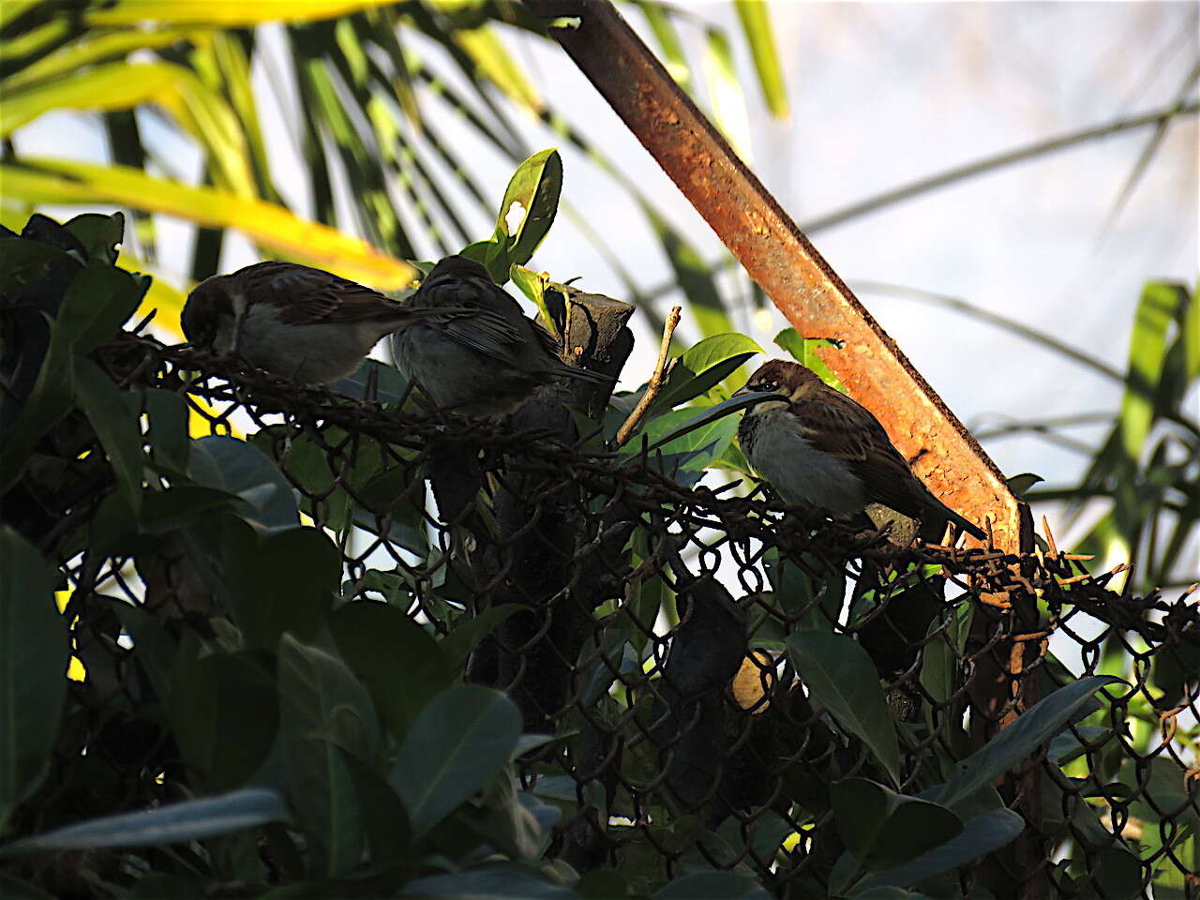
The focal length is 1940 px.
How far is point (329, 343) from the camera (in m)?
1.067
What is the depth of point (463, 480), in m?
0.776
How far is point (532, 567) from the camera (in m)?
0.828
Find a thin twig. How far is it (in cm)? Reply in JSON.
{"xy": [652, 381], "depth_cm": 90.3}
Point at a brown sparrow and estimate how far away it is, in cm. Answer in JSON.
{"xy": [295, 320], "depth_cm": 105.9}
